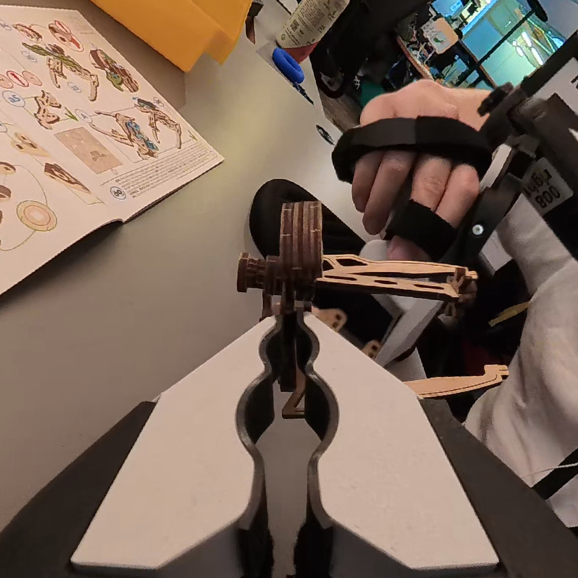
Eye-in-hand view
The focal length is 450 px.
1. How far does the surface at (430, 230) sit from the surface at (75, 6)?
around 0.309 m
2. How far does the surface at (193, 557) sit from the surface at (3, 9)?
around 0.345 m
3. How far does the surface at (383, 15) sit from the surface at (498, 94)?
around 1.925 m
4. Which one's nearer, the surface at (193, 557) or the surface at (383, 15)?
the surface at (193, 557)
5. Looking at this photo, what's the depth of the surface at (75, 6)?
around 0.367 m
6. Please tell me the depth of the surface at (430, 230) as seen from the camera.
around 0.265 m
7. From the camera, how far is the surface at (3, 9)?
around 0.296 m
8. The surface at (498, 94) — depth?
around 0.312 m
